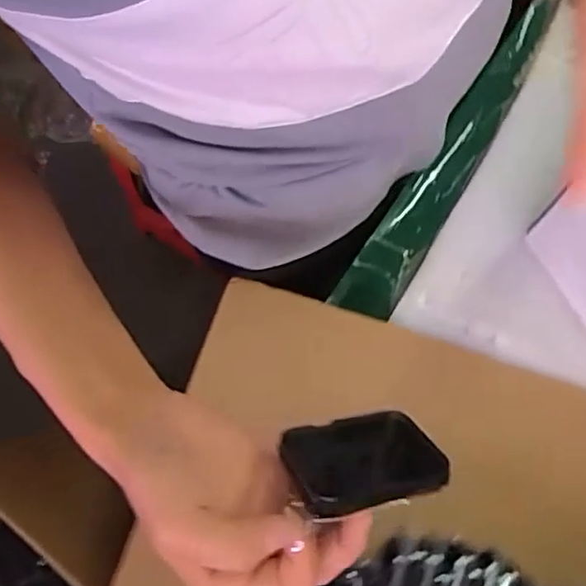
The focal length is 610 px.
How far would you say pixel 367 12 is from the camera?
0.788 feet

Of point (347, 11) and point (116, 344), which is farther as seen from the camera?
point (116, 344)

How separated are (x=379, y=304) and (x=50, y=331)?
0.361 meters

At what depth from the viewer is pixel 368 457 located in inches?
13.65

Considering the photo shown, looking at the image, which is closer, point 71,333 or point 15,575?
point 71,333

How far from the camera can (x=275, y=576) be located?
319mm

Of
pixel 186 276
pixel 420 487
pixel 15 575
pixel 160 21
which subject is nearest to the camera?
pixel 160 21

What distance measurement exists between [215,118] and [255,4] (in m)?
0.099

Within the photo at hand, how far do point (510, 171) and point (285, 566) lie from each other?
495 mm

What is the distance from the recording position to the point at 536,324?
0.614 m

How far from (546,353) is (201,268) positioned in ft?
3.367

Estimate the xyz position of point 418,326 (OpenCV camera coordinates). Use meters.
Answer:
(0.127, 0.032, 0.615)

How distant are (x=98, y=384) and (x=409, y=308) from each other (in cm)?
35.8

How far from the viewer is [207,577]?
0.317 metres

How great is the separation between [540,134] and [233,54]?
0.513 meters

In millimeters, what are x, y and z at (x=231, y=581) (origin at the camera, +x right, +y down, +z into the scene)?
(-30, 140, 317)

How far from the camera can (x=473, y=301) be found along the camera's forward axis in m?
0.624

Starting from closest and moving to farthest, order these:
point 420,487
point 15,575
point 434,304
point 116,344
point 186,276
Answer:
point 420,487, point 116,344, point 434,304, point 15,575, point 186,276

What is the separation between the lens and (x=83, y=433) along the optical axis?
0.335 m

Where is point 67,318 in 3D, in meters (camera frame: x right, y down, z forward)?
(-0.130, 0.014, 0.363)

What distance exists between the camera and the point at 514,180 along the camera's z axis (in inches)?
25.74

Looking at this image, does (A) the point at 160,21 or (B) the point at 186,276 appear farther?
(B) the point at 186,276

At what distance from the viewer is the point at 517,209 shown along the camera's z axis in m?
0.648
